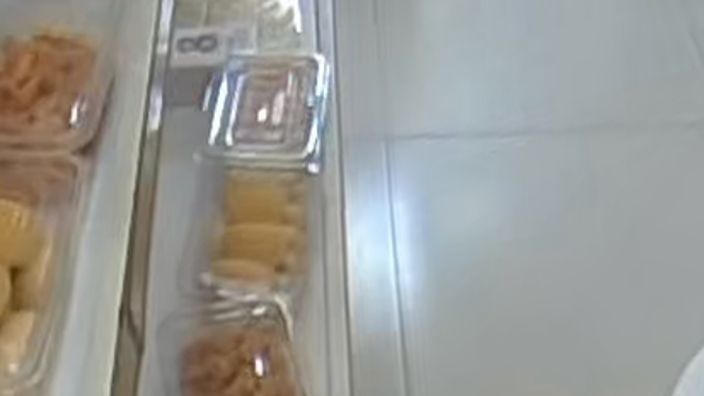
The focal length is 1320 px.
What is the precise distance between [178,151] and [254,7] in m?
0.301

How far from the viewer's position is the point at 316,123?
1533 millimetres

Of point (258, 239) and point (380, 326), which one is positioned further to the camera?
point (380, 326)

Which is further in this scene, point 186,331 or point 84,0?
point 186,331

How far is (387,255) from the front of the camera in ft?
7.151

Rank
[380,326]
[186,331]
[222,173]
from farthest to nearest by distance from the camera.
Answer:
[380,326] → [222,173] → [186,331]

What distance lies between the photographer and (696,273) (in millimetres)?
2183

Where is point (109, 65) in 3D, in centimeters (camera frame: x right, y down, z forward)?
(-20.1, -11.0, 108.5)

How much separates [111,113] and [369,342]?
1.141m

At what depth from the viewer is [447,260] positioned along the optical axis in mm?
2192

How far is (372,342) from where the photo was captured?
6.991ft

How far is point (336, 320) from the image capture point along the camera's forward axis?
138.0cm

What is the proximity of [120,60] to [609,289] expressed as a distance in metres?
1.294

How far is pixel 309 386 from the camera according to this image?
131.2 cm

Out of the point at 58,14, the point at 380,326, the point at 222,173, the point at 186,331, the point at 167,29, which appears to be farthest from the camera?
the point at 380,326

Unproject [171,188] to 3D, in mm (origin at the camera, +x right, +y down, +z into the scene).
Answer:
(-197, -10, 1435)

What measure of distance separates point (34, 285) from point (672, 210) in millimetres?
1518

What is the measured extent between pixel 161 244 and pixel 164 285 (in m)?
0.052

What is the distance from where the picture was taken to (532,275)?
7.180 feet

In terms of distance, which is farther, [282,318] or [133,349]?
[282,318]

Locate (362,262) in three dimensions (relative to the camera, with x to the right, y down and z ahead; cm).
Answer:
(1.5, 10.3, 215.9)

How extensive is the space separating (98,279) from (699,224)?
58.42 inches

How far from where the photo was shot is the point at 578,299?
2180 mm
